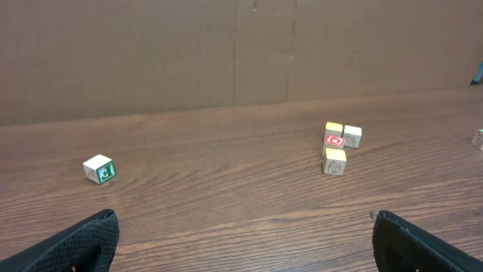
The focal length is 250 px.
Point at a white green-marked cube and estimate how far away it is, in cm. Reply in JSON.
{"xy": [99, 168], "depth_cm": 35.4}
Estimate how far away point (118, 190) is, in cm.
35.2
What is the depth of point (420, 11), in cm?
64.0
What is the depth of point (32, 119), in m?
0.55
